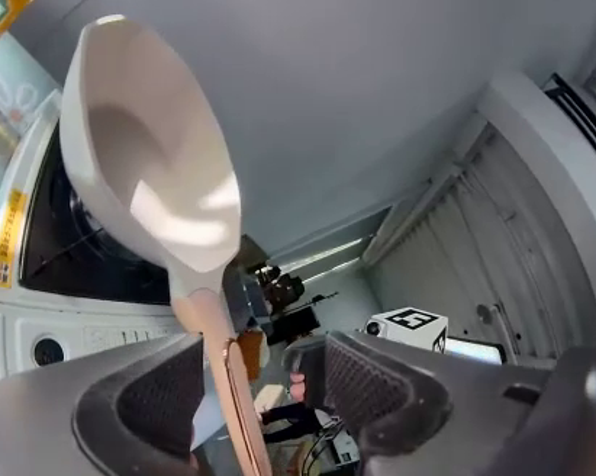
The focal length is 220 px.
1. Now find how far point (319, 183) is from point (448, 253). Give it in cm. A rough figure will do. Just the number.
222
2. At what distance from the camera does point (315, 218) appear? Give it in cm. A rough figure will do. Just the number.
165
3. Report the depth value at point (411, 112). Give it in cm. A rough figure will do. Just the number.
98
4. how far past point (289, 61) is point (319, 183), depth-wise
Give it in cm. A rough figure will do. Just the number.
70
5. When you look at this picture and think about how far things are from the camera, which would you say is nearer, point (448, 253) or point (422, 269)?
point (448, 253)
